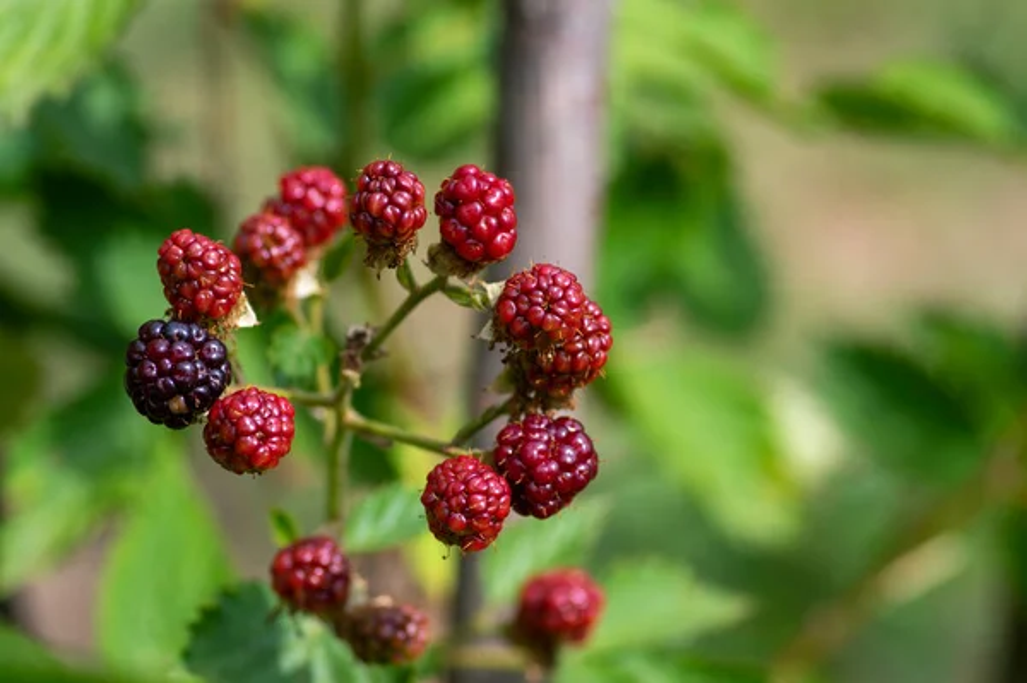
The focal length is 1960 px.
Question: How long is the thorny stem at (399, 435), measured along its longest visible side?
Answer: 20 millimeters.

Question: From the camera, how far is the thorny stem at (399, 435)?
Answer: 293 millimeters.

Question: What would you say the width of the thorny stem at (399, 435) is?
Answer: 2 millimeters.

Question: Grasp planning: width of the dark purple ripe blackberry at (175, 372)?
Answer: 15 millimeters.

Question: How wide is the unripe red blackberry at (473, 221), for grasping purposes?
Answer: 12 millimeters.

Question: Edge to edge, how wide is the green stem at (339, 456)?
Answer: 3 millimeters.

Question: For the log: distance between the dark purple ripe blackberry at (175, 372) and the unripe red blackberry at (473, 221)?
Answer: 47 millimeters.

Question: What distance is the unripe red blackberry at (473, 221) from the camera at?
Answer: 283 millimeters.

